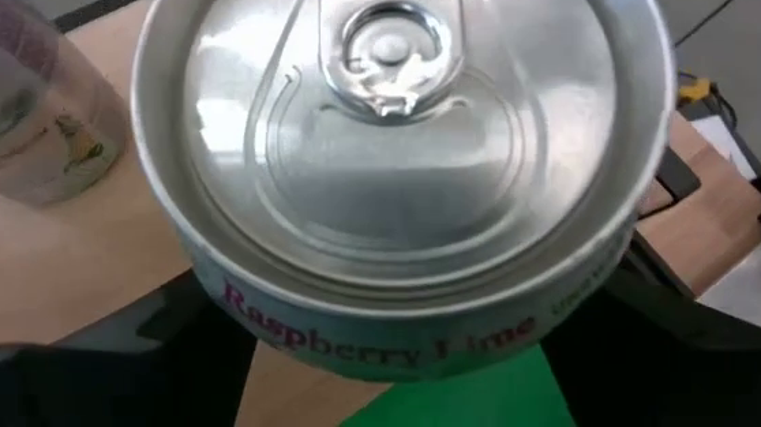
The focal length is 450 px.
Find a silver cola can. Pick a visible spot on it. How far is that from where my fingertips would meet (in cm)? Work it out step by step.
Where the fingertips would meet: pixel (405, 256), depth ≈ 10.9 cm
Silver cola can: pixel (405, 86), depth ≈ 6.5 cm
Forward = object depth - fingertip depth = 6.5 - 10.9 = -4.4 cm
Right of the fingertips ≈ -0.4 cm
Down from the fingertips ≈ -3.2 cm
Total distance = √(forward² + right² + down²) = √((-4.4)² + (-0.4)² + (-3.2)²) = 5.5 cm
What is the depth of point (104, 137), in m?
0.161
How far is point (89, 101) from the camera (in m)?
0.151
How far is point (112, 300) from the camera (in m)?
0.158
